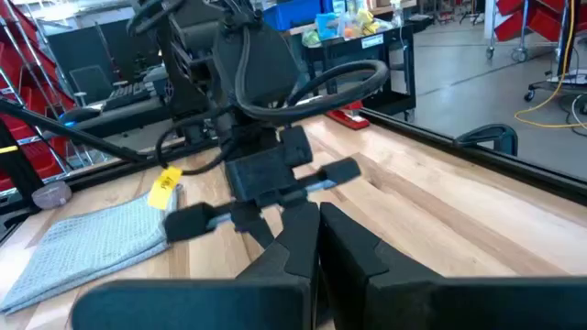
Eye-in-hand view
Input: In this image, is the spot at (473, 170) over 30 in away from the camera? Yes or no?
Output: no
Input: In this image, is the spot at (332, 191) over 40 in away from the camera? Yes or no?
Output: no
Input: In this image, is the spot at (15, 141) over 14 in away from the camera? Yes or no?
Output: yes
Input: In this image, is the spot at (530, 198) over 30 in away from the camera? Yes or no?
Output: no
Input: In this image, is the spot at (240, 267) over 20 in away from the camera? Yes or no?
Output: no
Input: In this image, is the spot at (388, 137) over 54 in away from the camera? Yes or no?
Output: no
